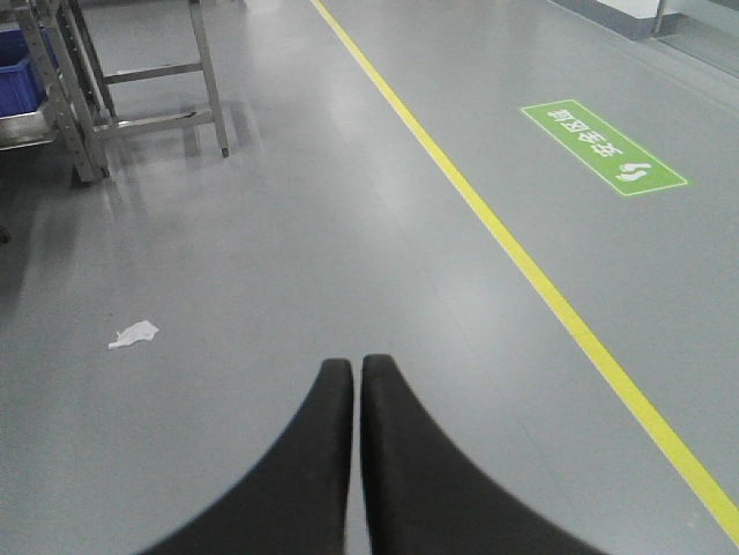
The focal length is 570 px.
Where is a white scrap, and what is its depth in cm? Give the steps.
Pixel: (134, 335)
Edges: (116, 338), (157, 328)
Span in the image = √((157 - 116)² + (338 - 328)²) = 42 px
True span ≈ 10.8 cm
Depth = focal length · true span / span in the image = 570 · 10.8 / 42 = 146.6 cm
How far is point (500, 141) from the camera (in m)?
2.303
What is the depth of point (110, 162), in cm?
230.2
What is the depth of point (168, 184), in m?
2.149
